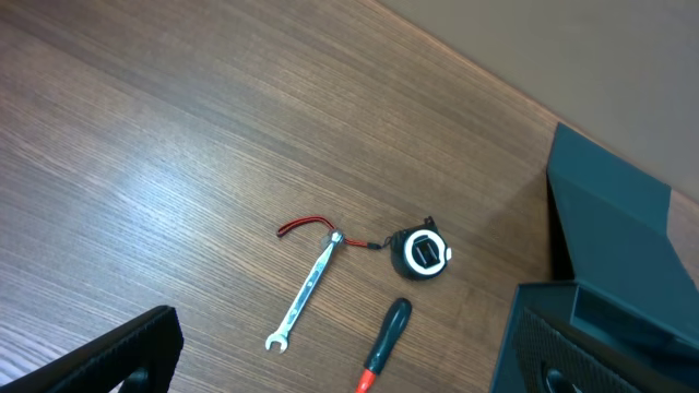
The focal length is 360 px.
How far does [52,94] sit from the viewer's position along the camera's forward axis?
341 mm

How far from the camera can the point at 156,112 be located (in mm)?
361

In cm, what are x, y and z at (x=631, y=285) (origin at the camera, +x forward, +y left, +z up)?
(36.4, -29.3, -9.1)

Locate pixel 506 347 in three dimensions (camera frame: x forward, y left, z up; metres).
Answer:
(0.383, -0.170, -0.164)

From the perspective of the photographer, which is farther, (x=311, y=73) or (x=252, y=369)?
(x=311, y=73)

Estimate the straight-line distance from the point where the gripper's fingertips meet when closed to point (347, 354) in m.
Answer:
0.277

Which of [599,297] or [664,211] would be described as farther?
[664,211]

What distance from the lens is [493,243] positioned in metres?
0.418

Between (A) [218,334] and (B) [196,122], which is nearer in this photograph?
(A) [218,334]

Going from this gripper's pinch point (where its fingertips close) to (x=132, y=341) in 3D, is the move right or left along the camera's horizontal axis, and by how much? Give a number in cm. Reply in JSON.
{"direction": "left", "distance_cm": 4.6}

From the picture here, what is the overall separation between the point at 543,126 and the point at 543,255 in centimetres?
18.1

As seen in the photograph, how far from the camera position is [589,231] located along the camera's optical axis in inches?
15.64

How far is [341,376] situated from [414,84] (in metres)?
0.346

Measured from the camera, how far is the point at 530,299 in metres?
0.388

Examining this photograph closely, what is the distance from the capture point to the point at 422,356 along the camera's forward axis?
36.2cm

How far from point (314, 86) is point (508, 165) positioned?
264mm

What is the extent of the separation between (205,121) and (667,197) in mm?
632

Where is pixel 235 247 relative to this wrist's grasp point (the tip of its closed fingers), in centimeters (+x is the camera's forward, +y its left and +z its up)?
(25.0, 11.1, -1.5)

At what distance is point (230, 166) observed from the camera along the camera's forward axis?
36.5 centimetres

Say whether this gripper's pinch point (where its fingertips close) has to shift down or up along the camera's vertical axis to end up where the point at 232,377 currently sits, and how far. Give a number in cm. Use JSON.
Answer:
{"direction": "down", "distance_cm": 12.7}

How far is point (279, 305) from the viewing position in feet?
1.120

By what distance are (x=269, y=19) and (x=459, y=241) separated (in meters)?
0.347

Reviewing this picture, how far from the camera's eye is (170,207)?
34.0 cm

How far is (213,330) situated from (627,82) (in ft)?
1.755

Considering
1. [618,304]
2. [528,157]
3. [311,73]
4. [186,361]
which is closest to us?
[186,361]

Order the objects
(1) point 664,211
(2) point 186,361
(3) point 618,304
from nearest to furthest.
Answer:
(2) point 186,361
(3) point 618,304
(1) point 664,211

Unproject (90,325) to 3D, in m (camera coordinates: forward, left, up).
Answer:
(0.299, 0.222, -0.110)
